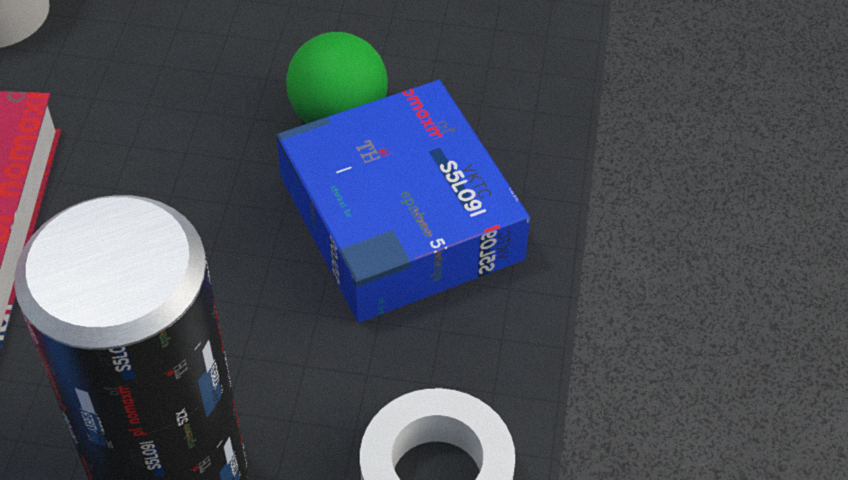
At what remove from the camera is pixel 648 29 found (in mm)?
1590

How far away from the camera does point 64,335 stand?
368 mm

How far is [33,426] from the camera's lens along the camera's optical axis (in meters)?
0.500

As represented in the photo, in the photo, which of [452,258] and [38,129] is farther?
[38,129]

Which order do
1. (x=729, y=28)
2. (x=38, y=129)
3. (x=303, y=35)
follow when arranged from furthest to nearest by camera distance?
(x=729, y=28)
(x=303, y=35)
(x=38, y=129)

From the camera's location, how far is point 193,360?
1.291 feet

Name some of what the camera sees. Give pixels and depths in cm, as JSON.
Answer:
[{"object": "can", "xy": [132, 341], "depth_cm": 36.9}]

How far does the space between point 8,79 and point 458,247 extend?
229 millimetres

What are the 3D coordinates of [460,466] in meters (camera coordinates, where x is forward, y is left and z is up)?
(0.492, -0.013, -0.082)

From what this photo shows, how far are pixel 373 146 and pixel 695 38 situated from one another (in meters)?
1.105

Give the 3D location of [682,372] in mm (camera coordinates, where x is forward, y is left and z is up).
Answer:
(1305, -247, -127)

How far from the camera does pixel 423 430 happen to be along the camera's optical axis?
1.608 feet

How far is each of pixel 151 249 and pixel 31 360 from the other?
0.159 m

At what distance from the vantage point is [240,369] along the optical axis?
516 millimetres

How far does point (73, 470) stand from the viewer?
0.490 meters

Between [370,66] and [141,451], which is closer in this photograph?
[141,451]

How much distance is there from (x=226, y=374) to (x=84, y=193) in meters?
0.171

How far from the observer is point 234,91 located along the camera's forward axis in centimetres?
60.4
